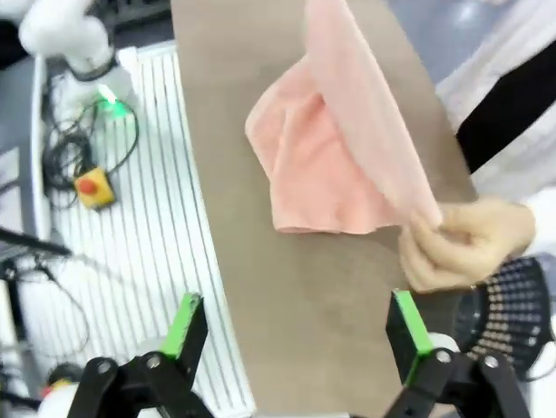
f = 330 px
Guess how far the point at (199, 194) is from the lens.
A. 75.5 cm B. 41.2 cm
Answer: A
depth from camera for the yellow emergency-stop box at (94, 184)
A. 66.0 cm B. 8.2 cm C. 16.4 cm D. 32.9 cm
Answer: A
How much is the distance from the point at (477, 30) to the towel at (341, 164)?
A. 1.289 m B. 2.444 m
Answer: B
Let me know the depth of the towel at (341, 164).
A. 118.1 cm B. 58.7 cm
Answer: B
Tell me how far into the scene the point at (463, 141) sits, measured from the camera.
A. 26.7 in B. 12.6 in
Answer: A
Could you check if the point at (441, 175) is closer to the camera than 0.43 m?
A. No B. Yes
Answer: A
